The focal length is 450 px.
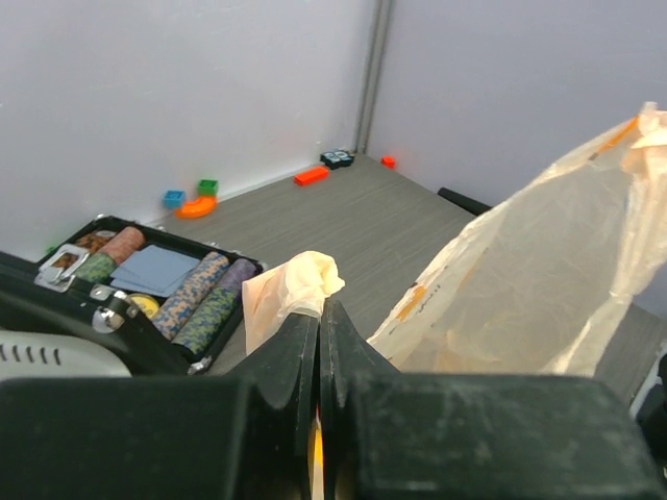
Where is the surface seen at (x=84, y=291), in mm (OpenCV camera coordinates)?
(-188, 31, 334)

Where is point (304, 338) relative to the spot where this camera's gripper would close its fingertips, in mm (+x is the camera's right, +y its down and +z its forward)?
(-1, 1, -45)

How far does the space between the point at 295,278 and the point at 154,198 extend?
2.343ft

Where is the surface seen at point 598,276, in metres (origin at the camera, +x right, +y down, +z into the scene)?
(0.172, 0.017, 0.294)

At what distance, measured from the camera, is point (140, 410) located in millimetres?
32

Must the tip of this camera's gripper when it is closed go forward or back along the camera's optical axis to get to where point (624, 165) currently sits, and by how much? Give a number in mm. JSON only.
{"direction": "forward", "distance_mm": 134}

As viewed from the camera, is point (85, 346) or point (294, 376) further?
point (85, 346)

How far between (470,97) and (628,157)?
0.646 m

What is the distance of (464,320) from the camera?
0.334m

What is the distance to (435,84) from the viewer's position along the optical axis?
918 mm

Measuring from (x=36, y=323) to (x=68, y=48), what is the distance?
1.295ft

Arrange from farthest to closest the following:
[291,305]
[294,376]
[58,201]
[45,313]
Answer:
[58,201] → [45,313] → [291,305] → [294,376]

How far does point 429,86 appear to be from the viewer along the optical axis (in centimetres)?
92.8

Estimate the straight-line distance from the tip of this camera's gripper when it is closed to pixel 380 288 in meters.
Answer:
0.576

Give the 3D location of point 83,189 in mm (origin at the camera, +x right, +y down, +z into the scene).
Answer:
(-385, -94, 682)

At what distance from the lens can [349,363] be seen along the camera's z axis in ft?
0.292

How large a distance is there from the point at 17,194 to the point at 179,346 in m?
0.335

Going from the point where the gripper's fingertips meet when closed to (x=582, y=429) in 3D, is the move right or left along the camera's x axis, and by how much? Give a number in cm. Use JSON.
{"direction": "right", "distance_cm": 2.4}

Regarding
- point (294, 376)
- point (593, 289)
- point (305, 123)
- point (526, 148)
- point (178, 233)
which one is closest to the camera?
point (294, 376)

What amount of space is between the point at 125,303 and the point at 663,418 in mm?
573

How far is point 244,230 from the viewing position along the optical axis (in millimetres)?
792

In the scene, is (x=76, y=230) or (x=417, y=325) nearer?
(x=417, y=325)

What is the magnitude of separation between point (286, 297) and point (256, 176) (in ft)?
2.692

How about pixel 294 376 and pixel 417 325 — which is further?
pixel 417 325

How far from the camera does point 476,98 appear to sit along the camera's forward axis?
869 mm

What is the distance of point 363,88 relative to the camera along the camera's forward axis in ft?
3.358

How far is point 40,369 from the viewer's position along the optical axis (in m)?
0.393
